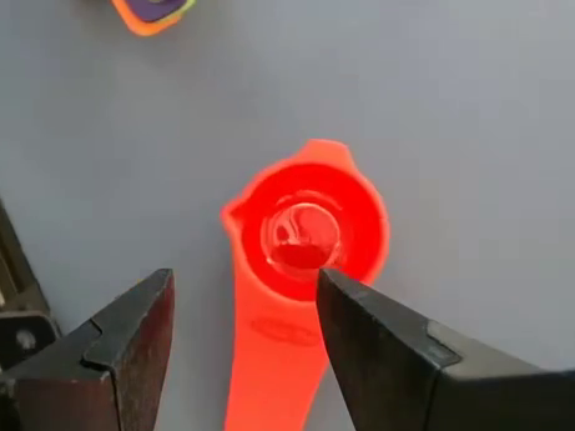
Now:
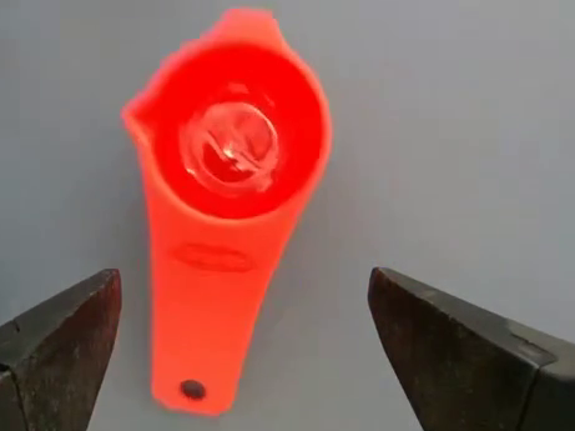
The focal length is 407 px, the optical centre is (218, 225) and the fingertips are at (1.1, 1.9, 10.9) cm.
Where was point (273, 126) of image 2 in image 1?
[344, 227]
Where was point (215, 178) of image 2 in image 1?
[288, 266]
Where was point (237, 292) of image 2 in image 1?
[302, 364]
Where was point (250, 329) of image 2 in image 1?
[312, 398]
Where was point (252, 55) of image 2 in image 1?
[326, 173]
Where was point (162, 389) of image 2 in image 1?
out of view
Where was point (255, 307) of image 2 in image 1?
[316, 379]
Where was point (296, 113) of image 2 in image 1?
[359, 218]
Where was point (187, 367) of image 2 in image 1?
[254, 426]
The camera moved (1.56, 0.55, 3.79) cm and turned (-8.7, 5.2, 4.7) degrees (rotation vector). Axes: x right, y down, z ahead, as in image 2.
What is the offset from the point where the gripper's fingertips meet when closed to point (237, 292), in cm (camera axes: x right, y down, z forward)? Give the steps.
Same point in image 1: (302, 364)
Lens distortion: small
With the camera's turn undone = (302, 364) rotated by (8.7, -5.2, -4.7) degrees = (270, 291)
Disparity in x = 270 − 237 = 33 px
Pixels from centre = 270 − 218 = 52 px
Depth = (focal length × move right − pixels from centre × move ahead) / disparity = (407 × 1.56 − 52 × 3.79) / 33 = (634.92 − 197.08) / 33 = 437.84 / 33 = 13.3 cm
Right of the camera = (x − centre x) × depth / focal length = (237 − 218) × 13.3 / 407 = 0.6 cm
Down from the camera = (y − centre y) × depth / focal length = (292 − 225) × 13.3 / 407 = 2.2 cm
From the fingertips = (right, down, depth) − fingertips = (0.6, 2.2, 13.3) − (1.1, 1.9, 10.9) = (-0.5, 0.3, 2.4) cm
If I closed now, would that point be between the fingertips? no
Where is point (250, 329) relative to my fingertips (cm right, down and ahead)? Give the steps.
Same point in image 1: (312, 398)
Lens distortion: small
With the camera's turn undone = (312, 398) rotated by (8.7, -5.2, -4.7) degrees = (281, 321)
Disparity in x = 281 − 250 = 31 px
Pixels from centre = 281 − 218 = 63 px
Depth = (focal length × move right − pixels from centre × move ahead) / disparity = (407 × 1.56 − 63 × 3.79) / 31 = (634.92 − 238.77) / 31 = 396.15 / 31 = 12.8 cm
Right of the camera = (x − centre x) × depth / focal length = (250 − 218) × 12.8 / 407 = 1.0 cm
Down from the camera = (y − centre y) × depth / focal length = (329 − 225) × 12.8 / 407 = 3.3 cm
From the fingertips = (right, down, depth) − fingertips = (1.0, 3.3, 12.8) − (1.1, 1.9, 10.9) = (-0.1, 1.4, 1.9) cm
If I closed now, would that point be between the fingertips? no
